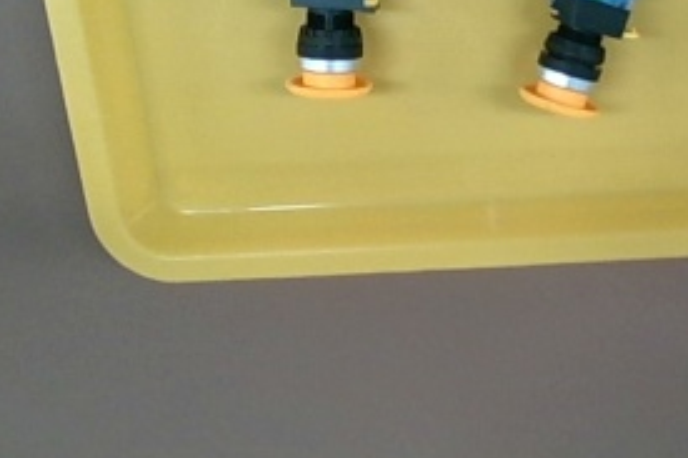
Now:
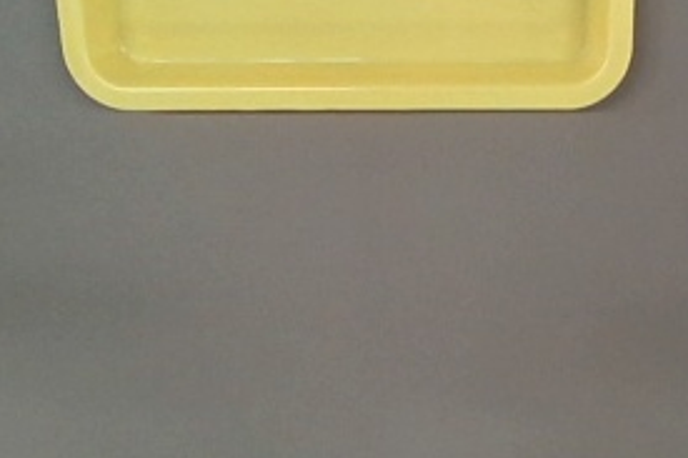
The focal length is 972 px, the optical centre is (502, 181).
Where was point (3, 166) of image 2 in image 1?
[24, 342]
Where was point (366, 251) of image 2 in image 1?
[470, 415]
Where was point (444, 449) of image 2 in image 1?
out of view
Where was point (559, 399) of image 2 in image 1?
out of view
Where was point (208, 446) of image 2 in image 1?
out of view
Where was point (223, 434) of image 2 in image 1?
out of view
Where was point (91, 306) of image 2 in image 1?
out of view
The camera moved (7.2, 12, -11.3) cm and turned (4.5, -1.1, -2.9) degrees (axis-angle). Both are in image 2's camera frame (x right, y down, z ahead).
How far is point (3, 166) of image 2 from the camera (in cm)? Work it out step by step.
In image 1: (24, 342)
Lens distortion: small
Without the rotation = (24, 342) rotated by (-4.5, 1.1, 2.9) degrees = (30, 395)
Disparity in y = 395 - 166 = 229 px
Pixels from centre = 395 - 181 = 214 px
Depth = (focal length × move down - pixels from centre × move ahead) / disparity = (972 × 12 - 214 × (-11.3)) / 229 = (11664 - (-2418.2)) / 229 = 14082.2 / 229 = 61.5 cm
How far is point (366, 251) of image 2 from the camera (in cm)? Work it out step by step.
In image 1: (470, 415)
Lens distortion: small
Without the rotation = (470, 415) rotated by (-4.5, 1.1, 2.9) degrees = (474, 496)
Disparity in y = 496 - 251 = 245 px
Pixels from centre = 496 - 181 = 315 px
Depth = (focal length × move down - pixels from centre × move ahead) / disparity = (972 × 12 - 315 × (-11.3)) / 245 = (11664 - (-3559.5)) / 245 = 15223.5 / 245 = 62.1 cm
